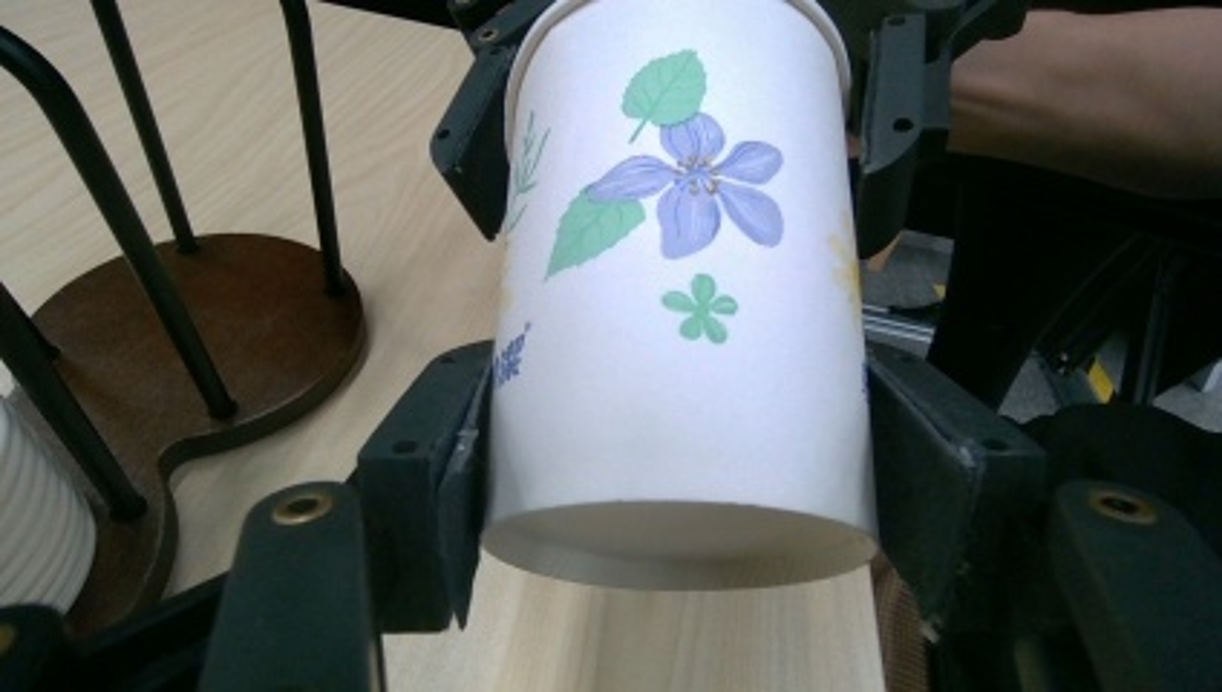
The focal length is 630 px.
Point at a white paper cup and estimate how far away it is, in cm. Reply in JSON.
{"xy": [681, 442], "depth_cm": 6.4}
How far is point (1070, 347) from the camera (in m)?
1.314
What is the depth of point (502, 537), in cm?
7.9
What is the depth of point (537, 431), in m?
0.070
